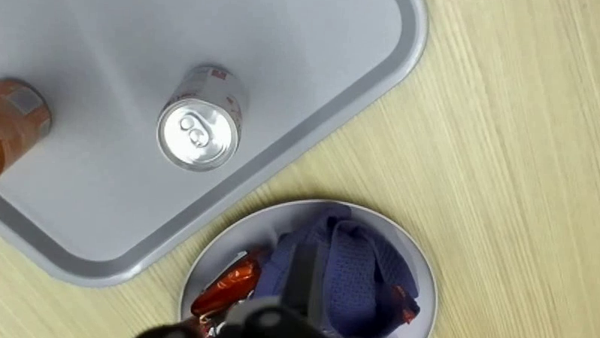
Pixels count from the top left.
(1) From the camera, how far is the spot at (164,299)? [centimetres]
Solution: about 56.3 cm
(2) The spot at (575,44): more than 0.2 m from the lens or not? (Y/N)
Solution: Y
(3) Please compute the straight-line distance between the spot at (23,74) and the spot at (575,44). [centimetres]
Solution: about 47.5 cm
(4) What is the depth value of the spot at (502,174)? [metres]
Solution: about 0.531 m
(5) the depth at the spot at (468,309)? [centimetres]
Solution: about 58.9 cm
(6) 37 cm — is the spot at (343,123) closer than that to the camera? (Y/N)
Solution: N
